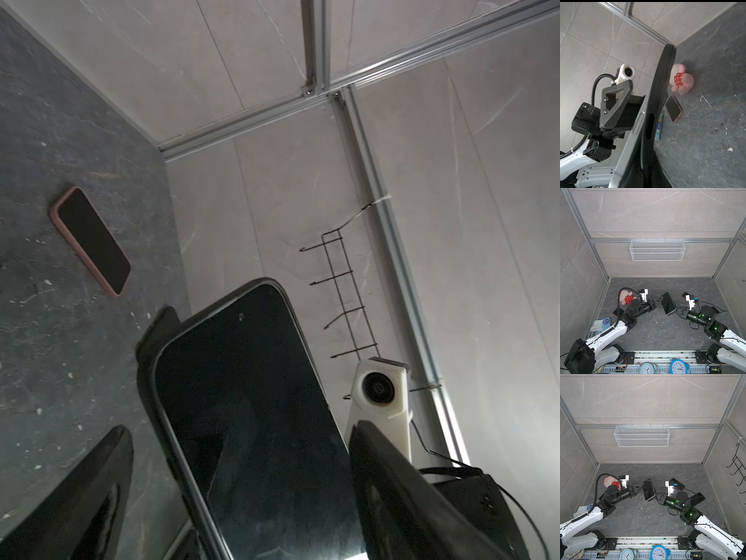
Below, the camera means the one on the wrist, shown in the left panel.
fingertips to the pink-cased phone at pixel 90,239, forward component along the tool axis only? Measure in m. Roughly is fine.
~0.35 m

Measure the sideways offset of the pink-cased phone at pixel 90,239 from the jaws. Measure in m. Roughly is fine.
0.21 m to the left

